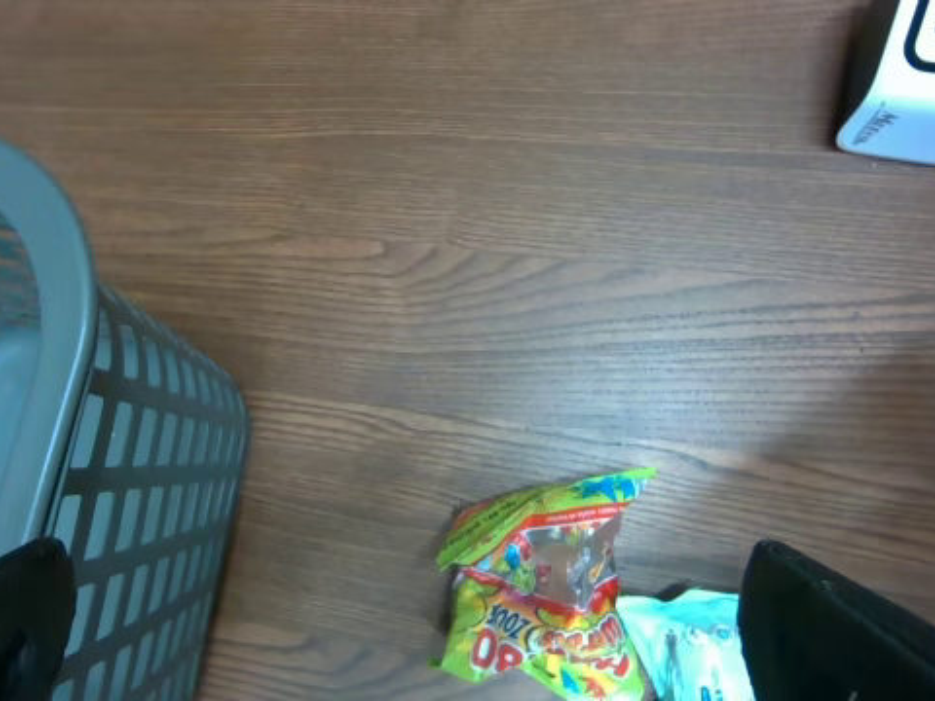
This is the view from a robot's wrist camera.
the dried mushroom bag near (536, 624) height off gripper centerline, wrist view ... 244 millimeters down
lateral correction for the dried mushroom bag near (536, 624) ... 84 millimeters to the right
